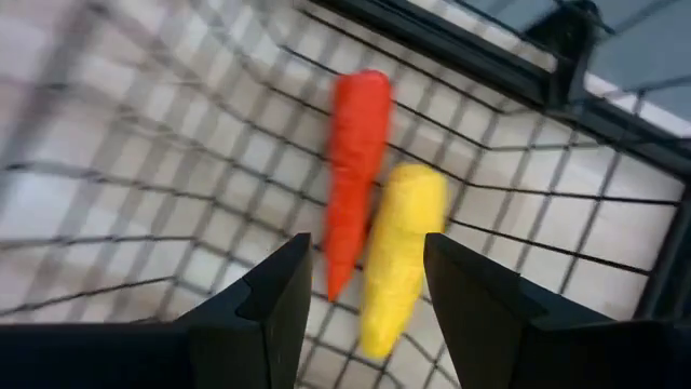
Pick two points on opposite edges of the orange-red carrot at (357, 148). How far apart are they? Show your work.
Real size ≈ 13.2 cm
Edge pixels: (345, 282), (365, 70)
Size in pixels = √((365 - 345)² + (282 - 70)²) = 213 px
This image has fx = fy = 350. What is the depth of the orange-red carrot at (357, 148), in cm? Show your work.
Distance from the camera = focal length × real size / size in pixels = 350 × 13.2 / 213 = 21.7 cm
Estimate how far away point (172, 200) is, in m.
0.232
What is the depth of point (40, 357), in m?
0.035
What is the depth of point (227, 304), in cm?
6.4
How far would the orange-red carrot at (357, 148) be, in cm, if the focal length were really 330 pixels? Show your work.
Distance from the camera = focal length × real size / size in pixels = 330 × 13.2 / 213 = 20.5 cm
